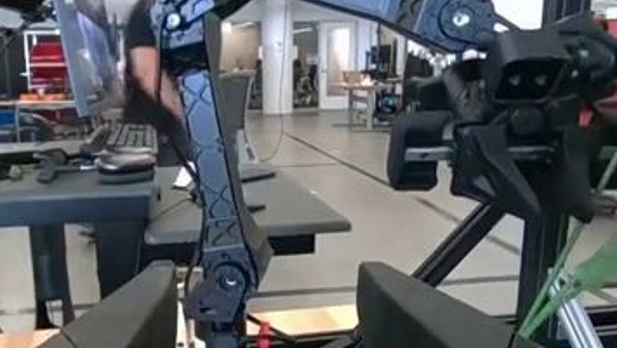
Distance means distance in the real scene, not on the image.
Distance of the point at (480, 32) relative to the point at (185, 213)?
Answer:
The straight-line distance between the point at (185, 213) and the point at (480, 32) is 66.7 cm.
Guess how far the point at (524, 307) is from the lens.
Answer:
The z-distance from the camera to the point at (524, 307) is 67.8 cm.
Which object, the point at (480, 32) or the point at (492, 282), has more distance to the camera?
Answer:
Between the point at (480, 32) and the point at (492, 282), the greater distance from the camera belongs to the point at (492, 282).
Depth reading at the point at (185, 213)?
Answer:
The point at (185, 213) has a depth from the camera of 101.7 cm.
